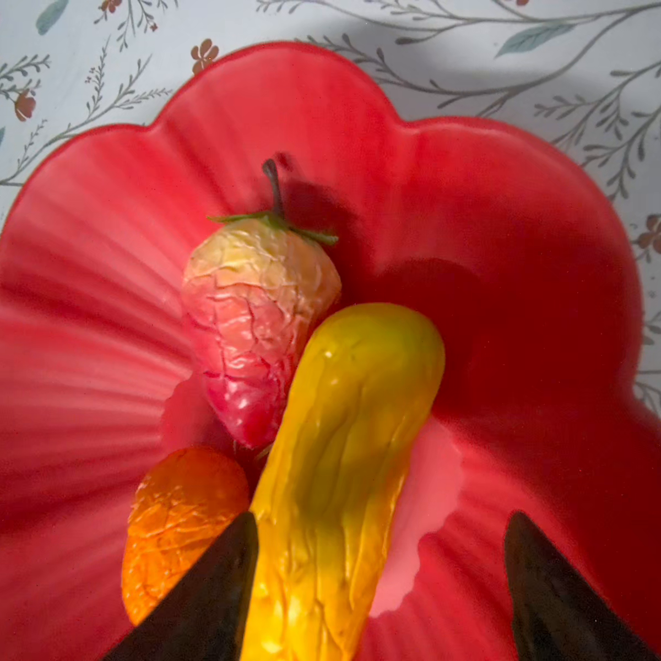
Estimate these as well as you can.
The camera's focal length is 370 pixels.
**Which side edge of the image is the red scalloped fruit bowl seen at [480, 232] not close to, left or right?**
left

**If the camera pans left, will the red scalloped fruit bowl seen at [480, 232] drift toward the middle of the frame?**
no

